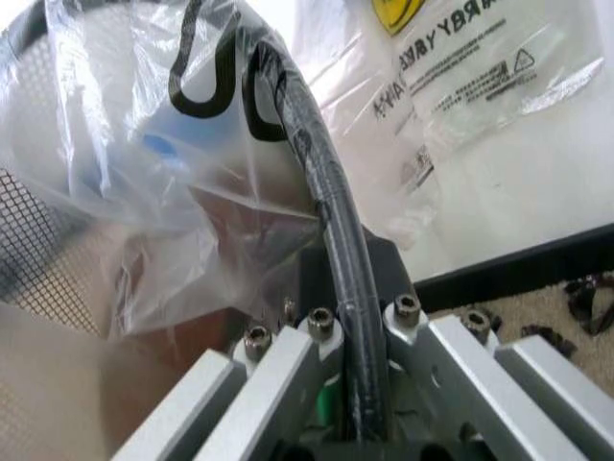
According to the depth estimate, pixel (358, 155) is thirty-three centimetres from the camera.
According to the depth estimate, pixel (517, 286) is forty-four centimetres from the camera.
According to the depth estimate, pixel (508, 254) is forty-three centimetres from the camera.
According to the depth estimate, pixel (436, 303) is fifty-one centimetres from the camera.
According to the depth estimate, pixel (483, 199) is forty-one centimetres from the camera.
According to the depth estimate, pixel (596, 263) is thirty-eight centimetres from the camera.
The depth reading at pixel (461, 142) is thirty-nine centimetres.
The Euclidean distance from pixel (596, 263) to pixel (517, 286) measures nine centimetres.
